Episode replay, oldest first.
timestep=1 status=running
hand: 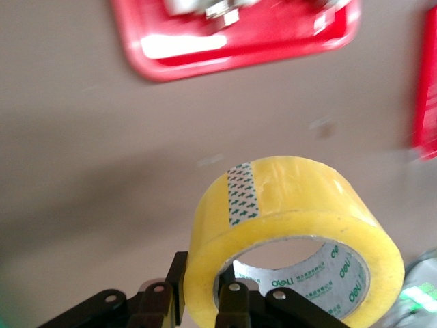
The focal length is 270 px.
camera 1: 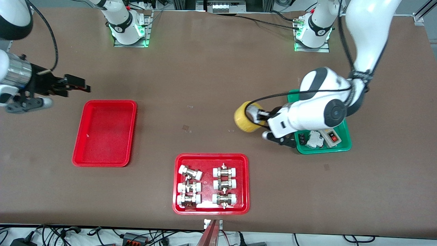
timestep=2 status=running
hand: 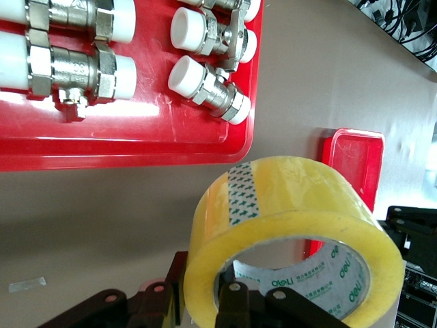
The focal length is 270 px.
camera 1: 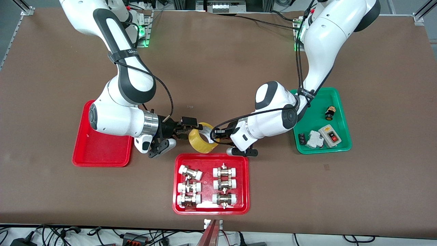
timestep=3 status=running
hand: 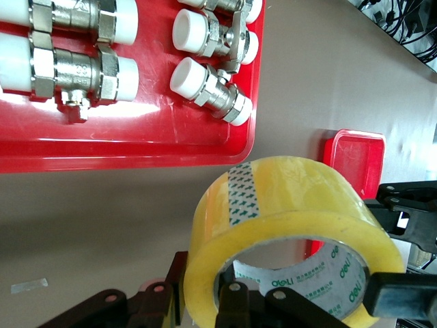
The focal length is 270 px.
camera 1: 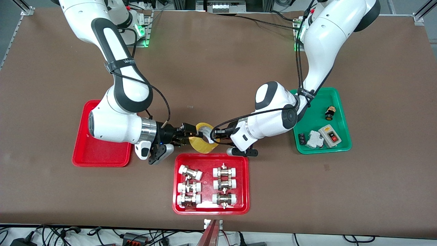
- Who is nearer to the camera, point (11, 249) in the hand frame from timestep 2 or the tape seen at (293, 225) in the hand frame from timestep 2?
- That would be the tape seen at (293, 225) in the hand frame from timestep 2.
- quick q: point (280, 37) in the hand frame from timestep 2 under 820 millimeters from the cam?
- yes
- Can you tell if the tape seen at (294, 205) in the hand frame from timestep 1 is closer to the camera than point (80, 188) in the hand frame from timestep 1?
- yes
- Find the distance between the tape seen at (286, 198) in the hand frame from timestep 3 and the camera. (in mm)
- Estimated at 115 millimeters.
